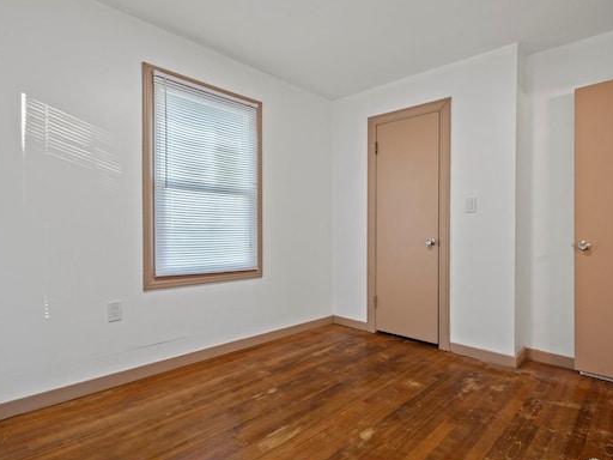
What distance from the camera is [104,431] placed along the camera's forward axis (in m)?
1.85

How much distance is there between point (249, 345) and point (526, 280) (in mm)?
2417

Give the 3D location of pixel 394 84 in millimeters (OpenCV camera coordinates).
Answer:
(865, -1440, 3655)

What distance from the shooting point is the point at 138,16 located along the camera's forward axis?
2.50 m

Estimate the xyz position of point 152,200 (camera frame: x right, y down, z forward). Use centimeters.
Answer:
(-113, -21, 260)

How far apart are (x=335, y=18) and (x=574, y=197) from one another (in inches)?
86.0

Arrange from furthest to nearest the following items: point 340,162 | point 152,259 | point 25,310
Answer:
1. point 340,162
2. point 152,259
3. point 25,310

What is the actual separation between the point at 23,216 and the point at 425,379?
2792mm

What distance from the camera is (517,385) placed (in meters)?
2.54

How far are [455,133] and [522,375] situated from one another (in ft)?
6.57

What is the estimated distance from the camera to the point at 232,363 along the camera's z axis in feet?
9.36

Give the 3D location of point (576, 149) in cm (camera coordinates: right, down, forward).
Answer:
(198, -59, 277)

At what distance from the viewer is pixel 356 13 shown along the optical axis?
250 centimetres

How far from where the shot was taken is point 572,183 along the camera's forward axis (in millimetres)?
2867

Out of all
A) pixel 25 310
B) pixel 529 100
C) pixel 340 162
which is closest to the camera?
pixel 25 310

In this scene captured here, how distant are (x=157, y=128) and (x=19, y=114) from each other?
0.83 metres

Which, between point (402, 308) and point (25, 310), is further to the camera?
point (402, 308)

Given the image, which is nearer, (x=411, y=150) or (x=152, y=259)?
(x=152, y=259)

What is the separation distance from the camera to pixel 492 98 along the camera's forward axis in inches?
120

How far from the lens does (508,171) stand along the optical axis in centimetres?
296

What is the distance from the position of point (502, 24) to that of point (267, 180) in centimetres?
217

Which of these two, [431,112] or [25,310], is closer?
[25,310]

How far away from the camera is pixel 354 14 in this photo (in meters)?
2.51
